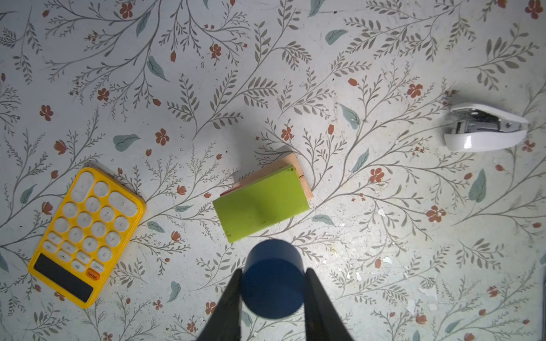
[request] From the image, estimate how long the yellow calculator really is. Measure in cm. Leave out the unit.
[reply] 14.3
[request] how wide would u say the blue short cylinder is
Measure in cm. Leave out the unit.
[reply] 2.8
[request] Depth estimate for the yellow calculator, please. Measure in cm. Leave out the unit.
[reply] 22.1
[request] Let me know the depth of the blue short cylinder. Measure in cm. Leave out the unit.
[reply] 8.5
[request] Can I get the width of the yellow calculator, in cm? Leave out the unit.
[reply] 9.0
